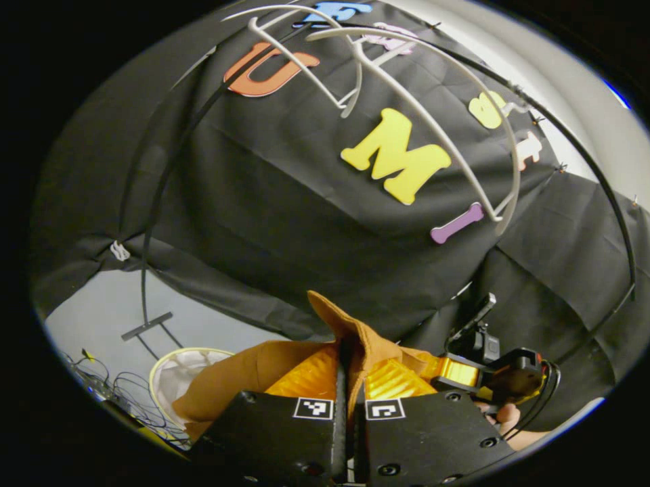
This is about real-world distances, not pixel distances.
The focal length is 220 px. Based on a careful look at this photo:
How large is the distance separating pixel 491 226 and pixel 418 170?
48.0 cm

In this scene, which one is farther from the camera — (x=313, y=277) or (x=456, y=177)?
(x=313, y=277)

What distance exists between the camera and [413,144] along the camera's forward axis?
597 mm

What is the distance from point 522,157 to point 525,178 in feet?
0.398

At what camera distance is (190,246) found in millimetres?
808

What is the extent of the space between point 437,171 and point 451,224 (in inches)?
10.34

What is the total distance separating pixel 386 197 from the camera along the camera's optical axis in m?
0.682

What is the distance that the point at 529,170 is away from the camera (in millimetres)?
587

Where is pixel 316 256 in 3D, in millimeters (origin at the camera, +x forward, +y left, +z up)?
(800, 32, -53)

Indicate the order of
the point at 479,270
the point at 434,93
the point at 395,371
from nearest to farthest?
the point at 395,371, the point at 434,93, the point at 479,270

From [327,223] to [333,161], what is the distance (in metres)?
0.236

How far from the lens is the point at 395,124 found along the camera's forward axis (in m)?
0.558

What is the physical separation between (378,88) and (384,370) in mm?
793

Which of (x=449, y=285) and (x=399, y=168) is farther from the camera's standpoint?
(x=449, y=285)

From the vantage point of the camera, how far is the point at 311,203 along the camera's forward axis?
2.271ft

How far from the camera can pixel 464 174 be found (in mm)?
628

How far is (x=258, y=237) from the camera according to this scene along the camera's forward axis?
0.763 m

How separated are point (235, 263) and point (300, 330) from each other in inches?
20.09

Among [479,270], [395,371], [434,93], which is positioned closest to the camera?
[395,371]

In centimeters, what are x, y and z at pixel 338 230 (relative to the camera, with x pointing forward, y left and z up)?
(74.6, -4.5, 5.0)

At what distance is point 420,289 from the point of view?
883 millimetres

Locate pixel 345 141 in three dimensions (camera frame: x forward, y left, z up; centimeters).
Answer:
(59.4, -5.4, 36.2)

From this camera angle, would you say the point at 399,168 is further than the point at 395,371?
Yes
